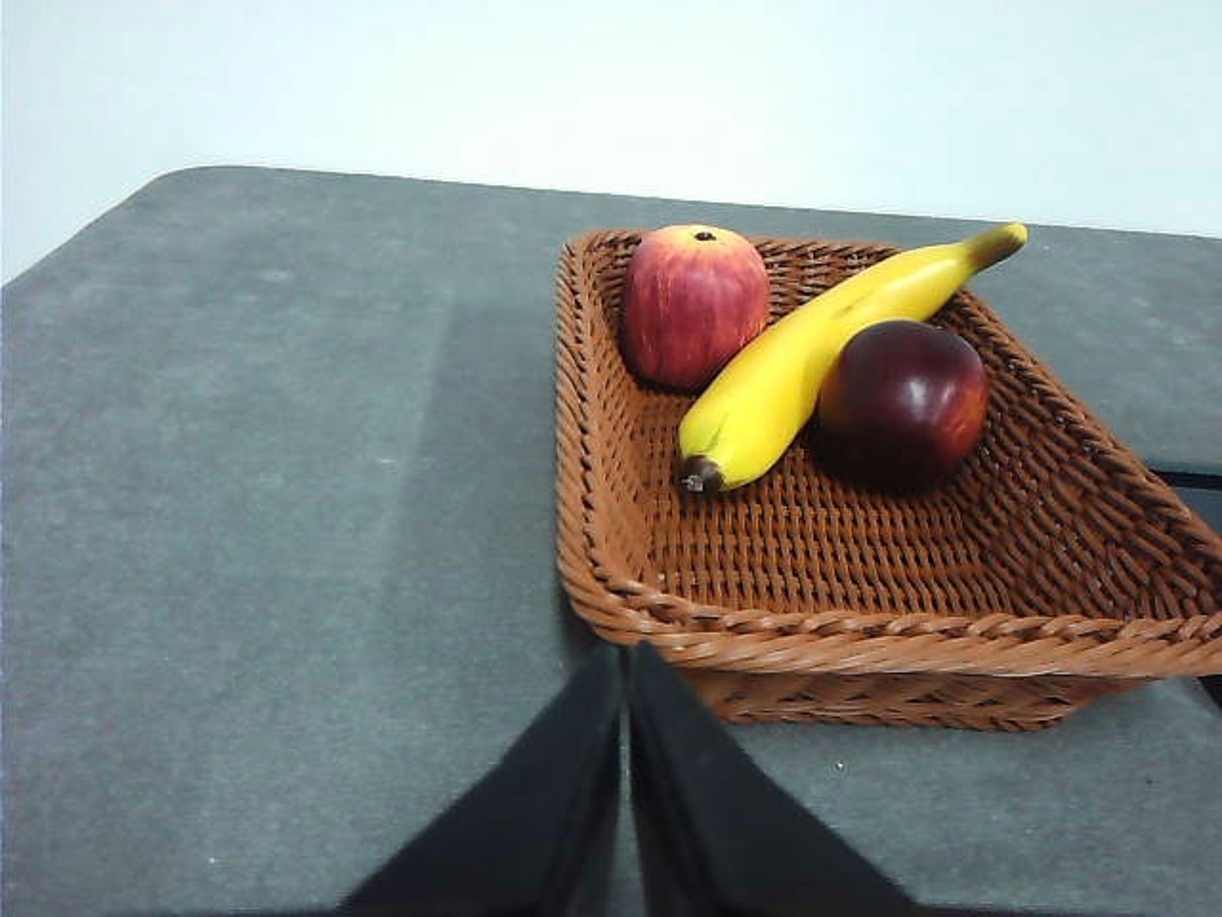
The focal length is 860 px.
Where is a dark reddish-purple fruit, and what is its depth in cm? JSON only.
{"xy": [902, 402], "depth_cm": 32.9}
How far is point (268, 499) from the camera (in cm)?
33.6
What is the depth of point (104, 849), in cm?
21.5
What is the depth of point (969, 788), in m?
0.253
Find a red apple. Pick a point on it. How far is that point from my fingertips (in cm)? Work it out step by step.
Where the fingertips would meet: pixel (632, 667), depth ≈ 12.3 cm
Red apple: pixel (694, 302), depth ≈ 38.0 cm
Ahead = object depth − fingertip depth = 38.0 − 12.3 = 25.7 cm
Right of the fingertips ≈ 2.9 cm
Down from the fingertips ≈ -9.8 cm
Straight-line distance = √(ahead² + right² + down²) = √(25.7² + 2.9² + (-9.8)²) = 27.7 cm
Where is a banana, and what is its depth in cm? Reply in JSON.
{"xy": [821, 344], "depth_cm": 37.2}
